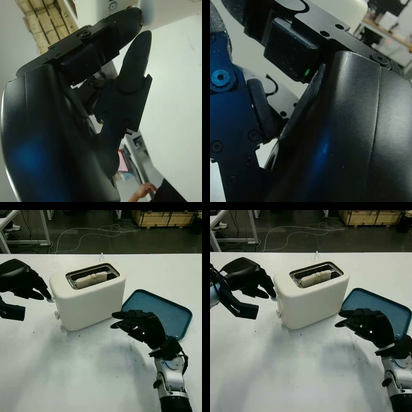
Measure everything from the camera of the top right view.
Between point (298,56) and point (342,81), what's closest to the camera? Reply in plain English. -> Of point (298,56) and point (342,81), the lower depth value goes to point (342,81).
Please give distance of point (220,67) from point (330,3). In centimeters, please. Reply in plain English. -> The Euclidean distance from point (220,67) to point (330,3) measures 16.7 cm.
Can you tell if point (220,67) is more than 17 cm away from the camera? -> no
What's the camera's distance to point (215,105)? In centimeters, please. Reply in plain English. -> The picture puts point (215,105) at a depth of 6.8 cm.
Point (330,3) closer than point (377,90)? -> no
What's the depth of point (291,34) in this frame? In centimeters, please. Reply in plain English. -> The camera is separated from point (291,34) by 8.4 cm.
